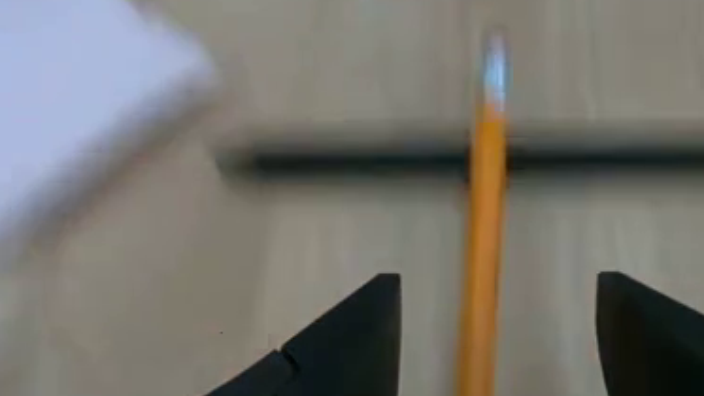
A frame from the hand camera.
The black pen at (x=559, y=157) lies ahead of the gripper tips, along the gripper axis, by 5.3 cm.
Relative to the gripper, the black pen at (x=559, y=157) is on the right.
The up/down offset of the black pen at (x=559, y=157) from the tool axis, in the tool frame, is 1.0 cm up.
